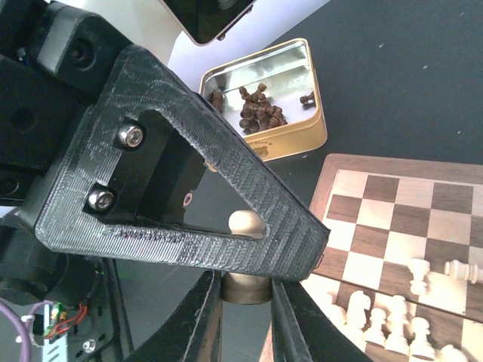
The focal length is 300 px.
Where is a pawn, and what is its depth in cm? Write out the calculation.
Position in the image: (373, 335)
Edges: (373, 344), (382, 309)
Apparent size = √((382 − 373)² + (344 − 309)²) = 36 px
Real size ≈ 2.9 cm
Distance = focal length × real size / apparent size = 300 × 2.9 / 36 = 24.2 cm
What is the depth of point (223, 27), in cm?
13.0
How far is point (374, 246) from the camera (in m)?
0.276
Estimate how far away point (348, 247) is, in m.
0.286
